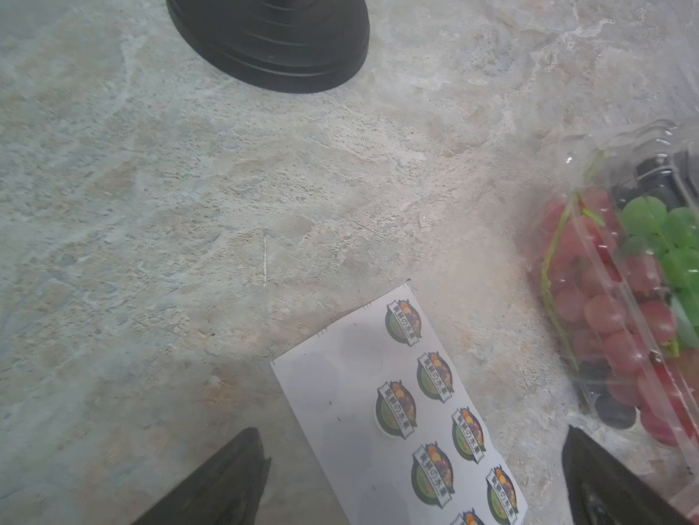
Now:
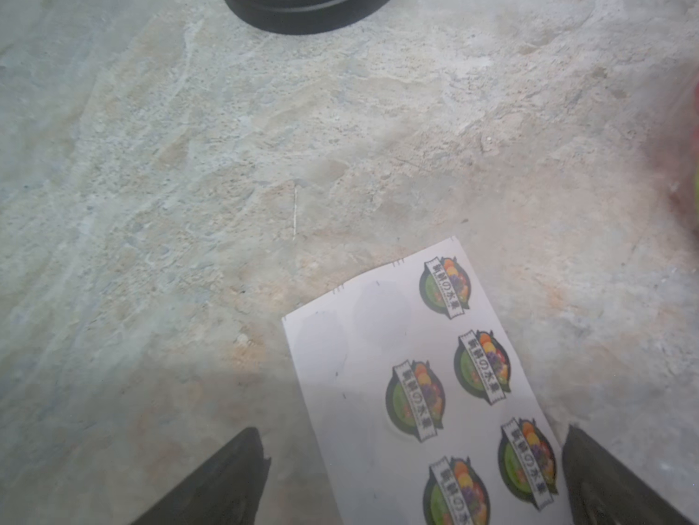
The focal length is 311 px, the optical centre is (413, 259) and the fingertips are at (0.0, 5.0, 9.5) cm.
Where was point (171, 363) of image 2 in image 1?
[128, 410]
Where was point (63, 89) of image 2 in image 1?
out of view
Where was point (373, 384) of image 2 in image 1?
[363, 405]
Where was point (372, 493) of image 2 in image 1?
[371, 486]
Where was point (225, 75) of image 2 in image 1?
[179, 108]
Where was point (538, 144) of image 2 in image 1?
[455, 227]
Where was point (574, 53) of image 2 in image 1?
[477, 164]
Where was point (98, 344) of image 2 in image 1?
[16, 396]
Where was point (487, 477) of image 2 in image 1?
[448, 451]
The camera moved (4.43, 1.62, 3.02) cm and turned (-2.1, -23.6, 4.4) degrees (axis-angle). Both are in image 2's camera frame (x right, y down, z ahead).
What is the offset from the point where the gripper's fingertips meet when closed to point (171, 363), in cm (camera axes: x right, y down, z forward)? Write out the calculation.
Match in image 1: (128, 410)
Lens distortion: small
With the camera's turn undone = (128, 410) rotated by (2.1, 23.6, -4.4) degrees = (317, 378)
Shift in x = 317 - 171 = 146 px
Pixels from centre = 317 - 413 = -96 px
Depth = (focal length * move right - pixels from centre * move ahead) / shift = (311 * 4.43 - (-96) * 3.02) / 146 = (1377.73 - (-289.92)) / 146 = 1667.65 / 146 = 11.4 cm
Right of the camera ≈ -8.9 cm
Down from the camera ≈ 3.5 cm
From the fingertips = (right, down, depth) - fingertips = (-8.9, 3.5, 11.4) - (0.0, 5.0, 9.5) = (-8.9, -1.5, 1.9) cm
If I closed now, would that point be between the fingertips? no
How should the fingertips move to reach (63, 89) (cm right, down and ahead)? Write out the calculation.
Match in image 1: out of view, so can't triangulate
Depth by eye ≈ 16.2 cm
Right of the camera ≈ -18.2 cm
Down from the camera ≈ -8.4 cm
From the fingertips = (right, down, depth) - fingertips = (-18.2, -8.4, 16.2) - (0.0, 5.0, 9.5) = (-18.2, -13.4, 6.7) cm
If I closed now, would that point be between the fingertips? no
